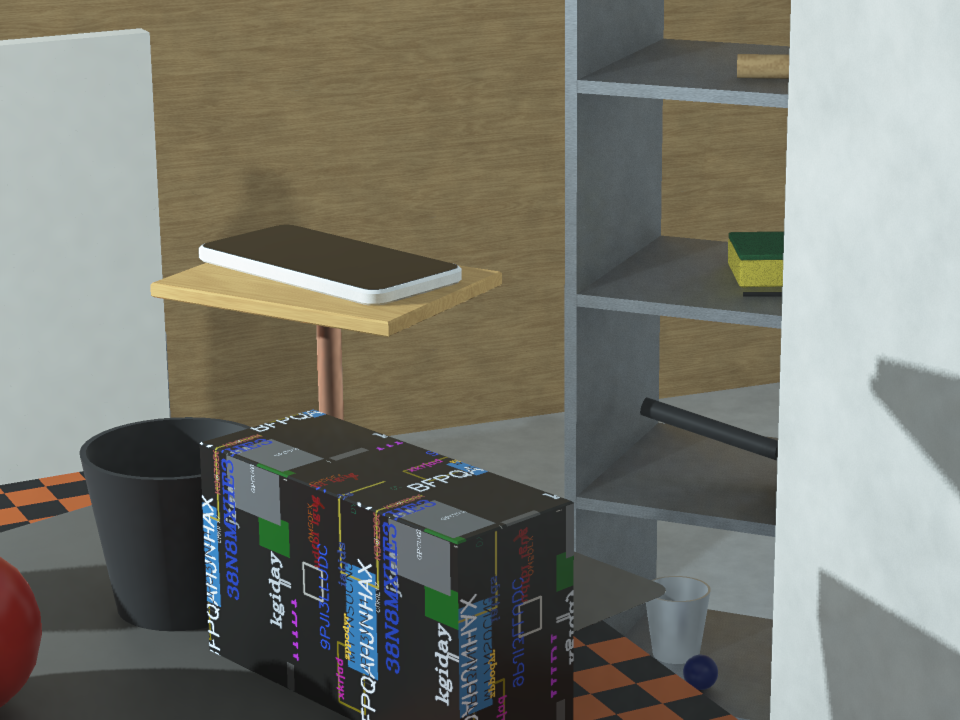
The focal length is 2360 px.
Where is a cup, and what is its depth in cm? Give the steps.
Position in the image: (153, 517)
Opposite edges: (125, 620), (170, 418)
Apparent size = sqrt((170 - 125)**2 + (620 - 418)**2) = 207 px
Actual size ~ 10.4 cm
Depth = focal length * actual size / apparent size = 2360 * 10.4 / 207 = 118.6 cm
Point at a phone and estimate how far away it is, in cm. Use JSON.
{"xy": [331, 264], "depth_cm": 123.5}
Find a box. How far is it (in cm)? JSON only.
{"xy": [387, 575], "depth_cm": 99.0}
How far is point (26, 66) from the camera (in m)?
1.63
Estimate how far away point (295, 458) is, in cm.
104.9
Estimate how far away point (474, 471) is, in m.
1.03
